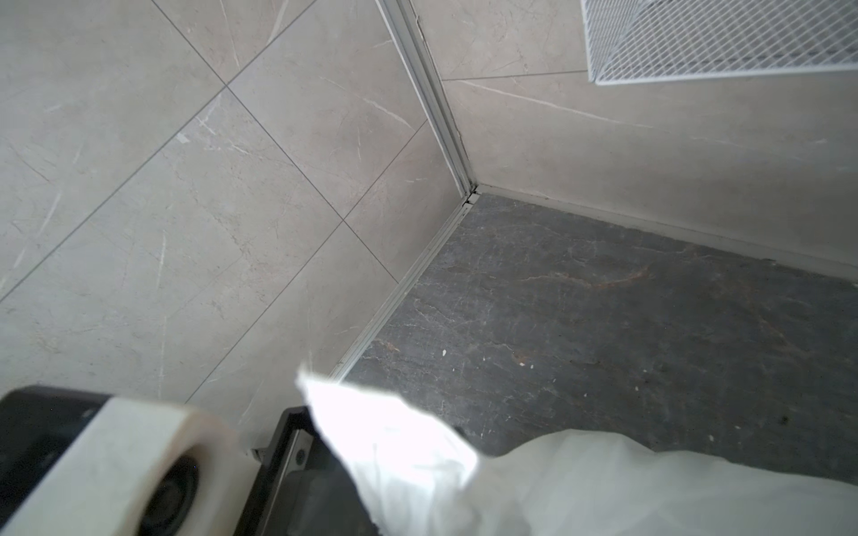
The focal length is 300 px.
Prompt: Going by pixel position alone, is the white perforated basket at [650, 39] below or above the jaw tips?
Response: above

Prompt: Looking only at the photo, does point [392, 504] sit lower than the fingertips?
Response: yes

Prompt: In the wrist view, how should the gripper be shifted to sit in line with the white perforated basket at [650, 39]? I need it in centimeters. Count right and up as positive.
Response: 20.2, 13.7

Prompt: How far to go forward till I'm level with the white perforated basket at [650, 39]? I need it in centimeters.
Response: 25.2

